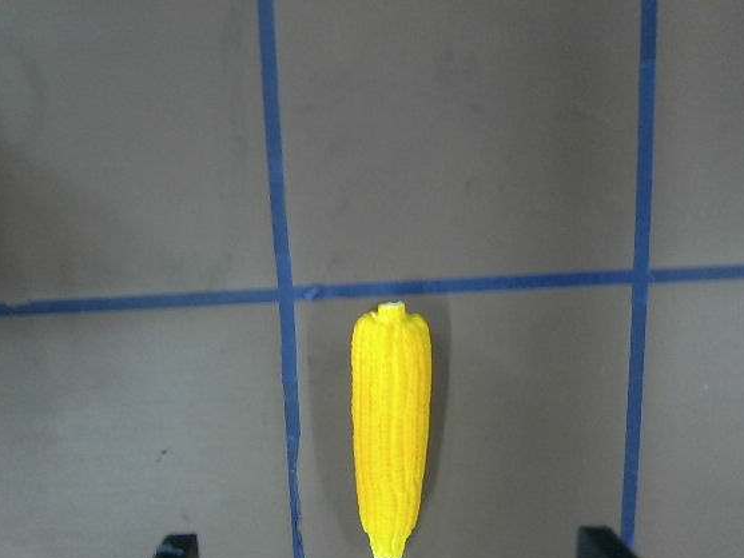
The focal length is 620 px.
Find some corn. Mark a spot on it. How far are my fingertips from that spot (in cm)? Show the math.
Where the fingertips would meet: pixel (384, 546), depth ≈ 16.0 cm
Corn: pixel (390, 350), depth ≈ 37.8 cm
Forward = object depth - fingertip depth = 37.8 - 16.0 = 21.8 cm
Right of the fingertips ≈ 2.0 cm
Down from the fingertips ≈ -4.1 cm
Distance = sqrt(forward^2 + right^2 + down^2) = sqrt(21.8^2 + 2.0^2 + (-4.1)^2) = 22.3 cm
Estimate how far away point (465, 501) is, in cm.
44.4
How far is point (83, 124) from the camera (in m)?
0.397
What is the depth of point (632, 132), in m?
0.394
